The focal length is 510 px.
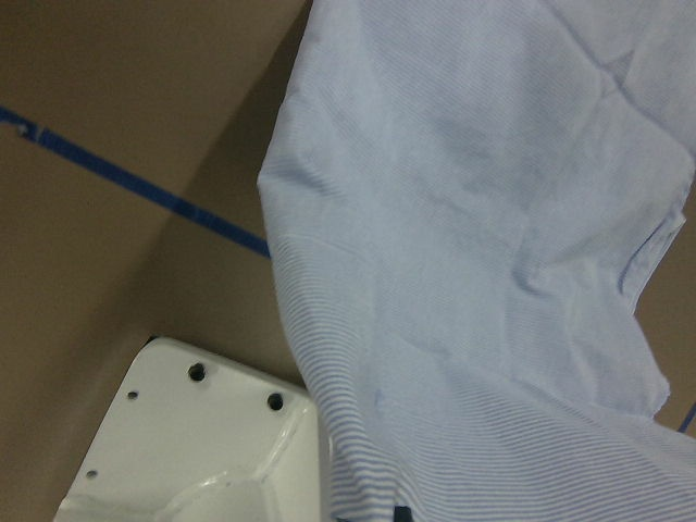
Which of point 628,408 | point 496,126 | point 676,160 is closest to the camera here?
point 496,126

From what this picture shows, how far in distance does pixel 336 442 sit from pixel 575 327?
1.090 feet

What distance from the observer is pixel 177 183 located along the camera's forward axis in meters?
0.316

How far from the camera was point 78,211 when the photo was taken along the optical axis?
0.989ft

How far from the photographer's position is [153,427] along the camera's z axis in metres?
0.325

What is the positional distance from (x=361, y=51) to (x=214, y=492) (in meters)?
0.307

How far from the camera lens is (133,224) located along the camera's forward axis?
311 millimetres

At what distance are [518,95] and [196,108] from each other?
0.735ft

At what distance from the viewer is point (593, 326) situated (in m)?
0.441

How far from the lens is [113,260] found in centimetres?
31.2

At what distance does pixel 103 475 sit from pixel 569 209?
385 millimetres

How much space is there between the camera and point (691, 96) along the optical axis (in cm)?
40.2

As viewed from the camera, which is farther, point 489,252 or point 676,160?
point 676,160

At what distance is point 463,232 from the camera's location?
0.373 m

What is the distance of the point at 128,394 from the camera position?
32.1 cm

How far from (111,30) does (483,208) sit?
0.269 m

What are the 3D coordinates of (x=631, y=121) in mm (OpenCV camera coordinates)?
(224, -113, 400)

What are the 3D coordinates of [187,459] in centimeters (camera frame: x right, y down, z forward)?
(-10.6, 12.9, 33.3)

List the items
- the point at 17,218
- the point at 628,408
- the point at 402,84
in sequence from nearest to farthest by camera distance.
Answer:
the point at 17,218, the point at 402,84, the point at 628,408

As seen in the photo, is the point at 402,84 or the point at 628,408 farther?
the point at 628,408

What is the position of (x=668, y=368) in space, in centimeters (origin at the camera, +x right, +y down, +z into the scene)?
(31.1, 10.1, 49.0)

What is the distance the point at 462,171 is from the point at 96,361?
10.93 inches
